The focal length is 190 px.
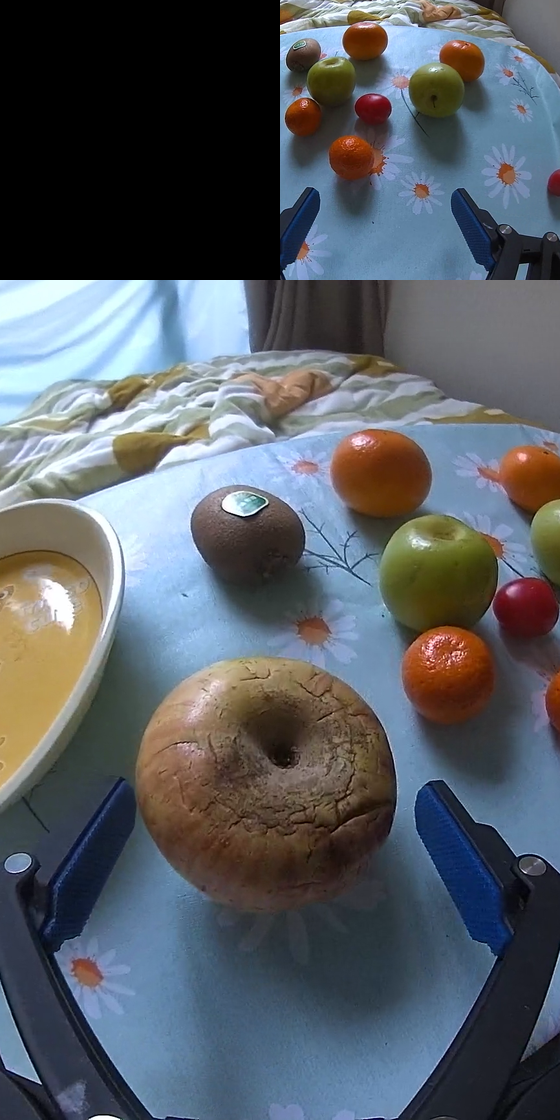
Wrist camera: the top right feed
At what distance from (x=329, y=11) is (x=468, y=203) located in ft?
2.991

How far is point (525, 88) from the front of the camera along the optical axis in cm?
24.9

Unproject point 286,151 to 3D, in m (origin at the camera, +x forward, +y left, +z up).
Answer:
(0.148, 0.130, -0.011)

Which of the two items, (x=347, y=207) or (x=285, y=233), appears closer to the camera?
(x=285, y=233)

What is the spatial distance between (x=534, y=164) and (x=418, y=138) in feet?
0.454

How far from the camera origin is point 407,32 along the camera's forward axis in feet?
0.908

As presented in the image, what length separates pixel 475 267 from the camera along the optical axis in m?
0.124

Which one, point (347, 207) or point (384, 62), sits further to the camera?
point (384, 62)

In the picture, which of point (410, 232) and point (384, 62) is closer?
point (410, 232)

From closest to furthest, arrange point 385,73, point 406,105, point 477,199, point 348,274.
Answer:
point 348,274, point 477,199, point 406,105, point 385,73

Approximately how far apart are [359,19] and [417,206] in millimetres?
704

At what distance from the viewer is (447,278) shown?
4.58 inches

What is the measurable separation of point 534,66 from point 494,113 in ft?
0.581

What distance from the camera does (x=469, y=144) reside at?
0.598ft

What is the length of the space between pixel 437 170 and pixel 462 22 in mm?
809

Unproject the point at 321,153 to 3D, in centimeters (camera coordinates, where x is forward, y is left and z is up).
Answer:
(15.4, 9.0, -1.3)

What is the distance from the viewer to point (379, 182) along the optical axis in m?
0.150

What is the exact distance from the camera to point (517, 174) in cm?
17.4

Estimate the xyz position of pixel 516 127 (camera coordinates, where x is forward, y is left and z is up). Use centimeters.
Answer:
(20.4, -12.0, 1.4)

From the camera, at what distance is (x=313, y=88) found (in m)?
0.148

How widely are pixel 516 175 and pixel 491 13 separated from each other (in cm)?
108.7

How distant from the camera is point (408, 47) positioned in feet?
0.827

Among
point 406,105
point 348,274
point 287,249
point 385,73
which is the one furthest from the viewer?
point 385,73
